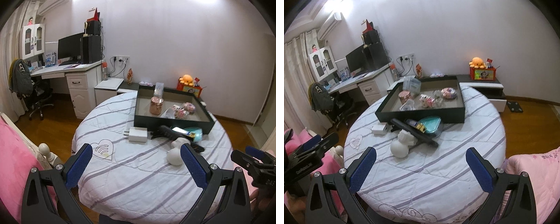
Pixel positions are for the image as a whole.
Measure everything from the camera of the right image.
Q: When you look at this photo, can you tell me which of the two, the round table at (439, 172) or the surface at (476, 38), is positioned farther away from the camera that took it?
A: The surface at (476, 38), I'd say.
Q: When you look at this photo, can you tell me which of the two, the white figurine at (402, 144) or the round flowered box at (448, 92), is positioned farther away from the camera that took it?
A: The round flowered box, I'd say.
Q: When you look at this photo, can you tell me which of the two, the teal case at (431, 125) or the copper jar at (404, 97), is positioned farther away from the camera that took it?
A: The copper jar, I'd say.
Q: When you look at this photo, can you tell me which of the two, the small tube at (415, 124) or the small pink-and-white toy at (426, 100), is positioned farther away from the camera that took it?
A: The small pink-and-white toy, I'd say.
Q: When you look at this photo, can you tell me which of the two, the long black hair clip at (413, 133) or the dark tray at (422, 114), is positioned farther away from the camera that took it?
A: The dark tray, I'd say.
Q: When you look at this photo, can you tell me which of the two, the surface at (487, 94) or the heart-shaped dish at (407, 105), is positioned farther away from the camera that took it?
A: The surface at (487, 94), I'd say.
